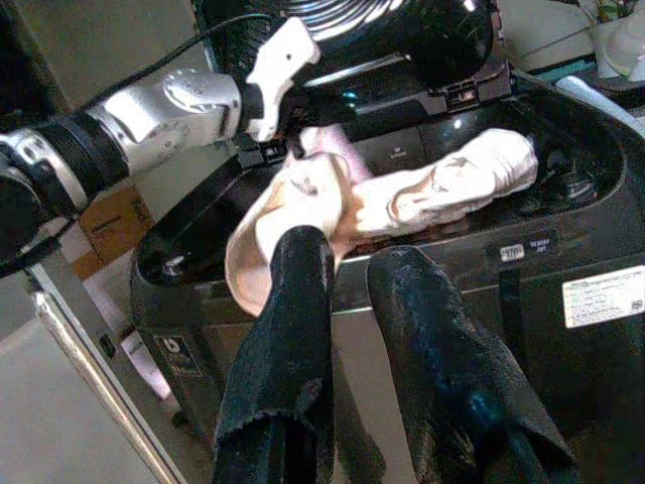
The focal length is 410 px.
**Question:** What's the camera's distance to the spot at (473, 43), in inches?
**Answer:** 22.3 inches.

**Question:** What's the camera's distance to the washer lid at (403, 30), in inches?
**Answer:** 23.1 inches.

**Question:** What's the camera's distance to the spot at (581, 357), in inches?
**Answer:** 13.5 inches.

**Question:** What's the camera's distance to the spot at (475, 66), in inches?
**Answer:** 22.7 inches.

**Question:** What's the camera's distance to the spot at (260, 164), in inches?
**Answer:** 29.5 inches.

**Question:** What's the camera's distance to the spot at (371, 213), in inches?
**Answer:** 14.5 inches.

